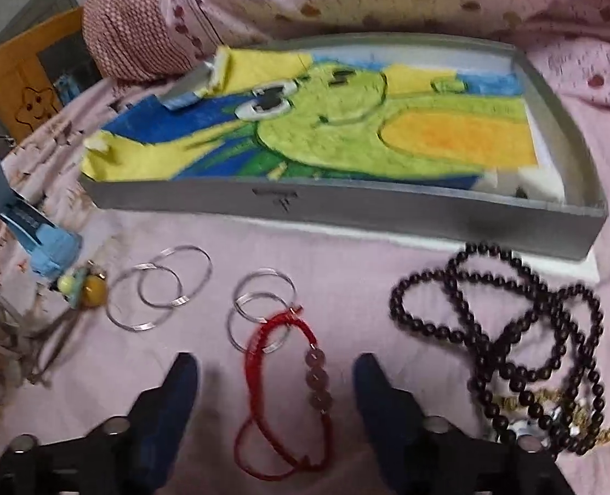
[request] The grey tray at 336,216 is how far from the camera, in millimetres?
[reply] 165 millimetres
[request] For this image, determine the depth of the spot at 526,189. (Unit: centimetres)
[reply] 11.7 centimetres
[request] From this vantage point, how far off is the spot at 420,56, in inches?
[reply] 11.5 inches
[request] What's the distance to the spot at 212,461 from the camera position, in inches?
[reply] 4.1 inches
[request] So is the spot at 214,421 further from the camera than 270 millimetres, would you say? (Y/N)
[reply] N
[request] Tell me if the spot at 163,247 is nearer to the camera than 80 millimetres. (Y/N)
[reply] N
